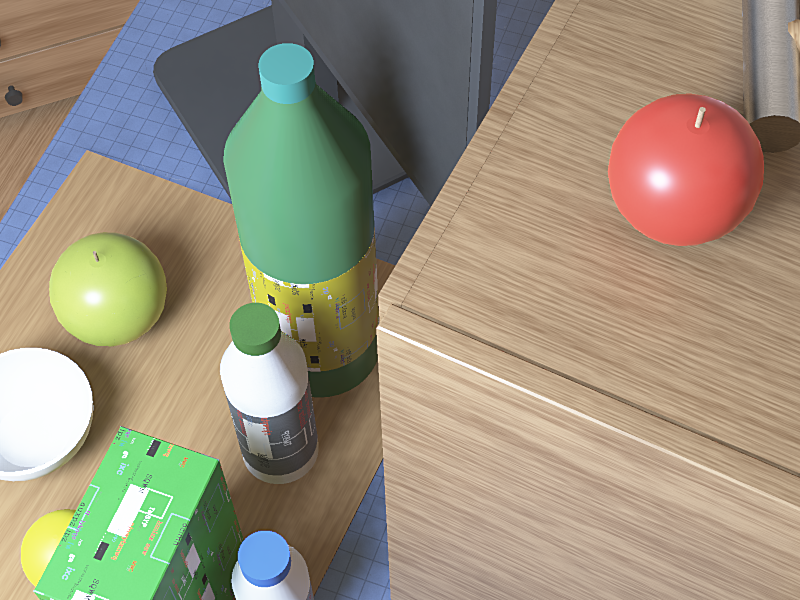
### What's the distance from my viewpoint to the bottle at (308, 218), in centimeters? Round it. Write numbers in words.
seventy-seven centimetres

### Point (592, 58) is how far from the camera, in centimeters? Round it. Write numbers in words.
sixty-four centimetres

### The bowl at (41, 412) — depth, in centimeters? Round it. Write numbers in words.
ninety-five centimetres

### Tell me the distance between the camera and point (100, 42). (Unit: centimeters) Round it. Write numbers in words.
two hundred six centimetres

### So how far away from us is point (425, 54) in this picture, in centimeters? Round it. Write numbers in words.
seventy-six centimetres

